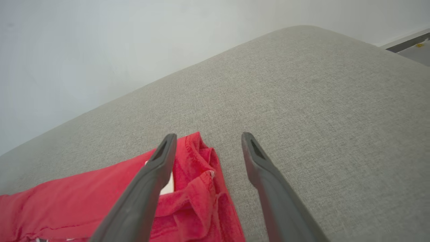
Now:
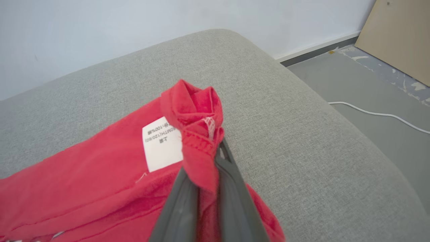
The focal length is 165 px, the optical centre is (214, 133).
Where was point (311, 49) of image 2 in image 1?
[395, 42]
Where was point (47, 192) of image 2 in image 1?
hidden
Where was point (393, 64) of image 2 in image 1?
out of view
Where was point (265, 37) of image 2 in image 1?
[340, 32]
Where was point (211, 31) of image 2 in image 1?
[290, 27]
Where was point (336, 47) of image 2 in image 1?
[425, 39]
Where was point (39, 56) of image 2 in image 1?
[130, 67]
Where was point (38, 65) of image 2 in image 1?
[128, 76]
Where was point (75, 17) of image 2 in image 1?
[160, 31]
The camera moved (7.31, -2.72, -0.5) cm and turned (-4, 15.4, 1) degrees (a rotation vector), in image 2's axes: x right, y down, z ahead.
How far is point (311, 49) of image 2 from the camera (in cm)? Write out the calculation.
In image 1: (395, 42)
Lens distortion: too large to triangulate
Depth by eye ≈ 72.5 cm
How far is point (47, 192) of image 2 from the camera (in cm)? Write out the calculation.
In image 1: hidden, so can't triangulate
Depth by eye ≈ 15.6 cm
